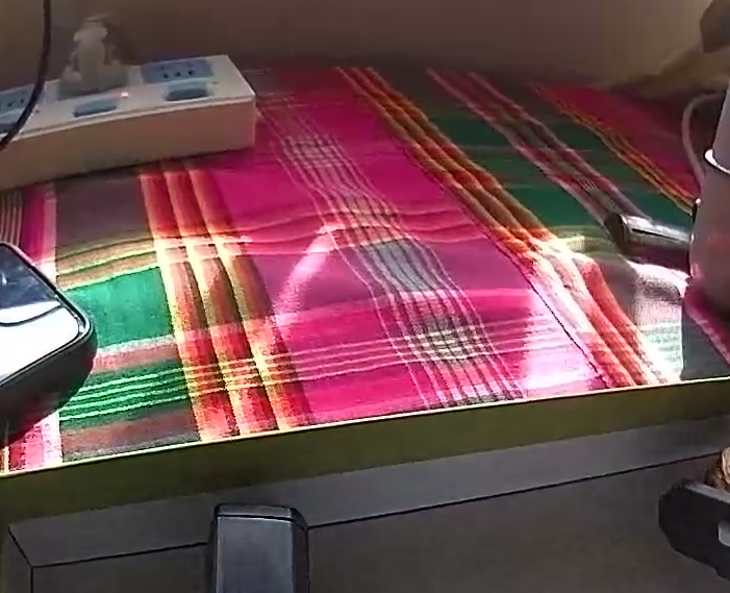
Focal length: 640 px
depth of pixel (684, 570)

Somewhere near 5.6 in.

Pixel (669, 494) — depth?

It's roughly 5.6 in from the lens.

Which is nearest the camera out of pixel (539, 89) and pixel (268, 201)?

Pixel (268, 201) is nearer the lens.

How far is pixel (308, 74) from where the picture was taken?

Maybe 15.0 in.

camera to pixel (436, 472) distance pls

It's about 5.3 in away.

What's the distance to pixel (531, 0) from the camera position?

Looks like 16.9 in.

